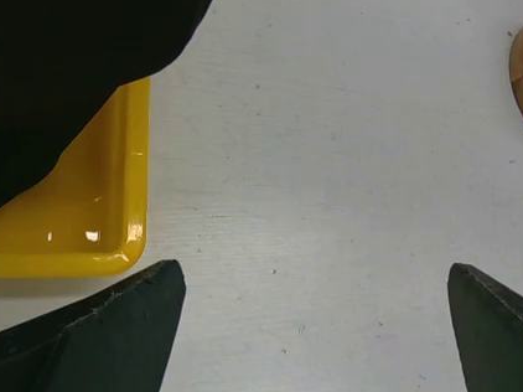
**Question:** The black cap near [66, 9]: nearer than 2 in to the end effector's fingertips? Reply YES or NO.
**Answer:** NO

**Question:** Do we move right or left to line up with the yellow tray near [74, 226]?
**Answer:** left

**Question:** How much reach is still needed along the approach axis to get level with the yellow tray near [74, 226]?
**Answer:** about 3.9 in

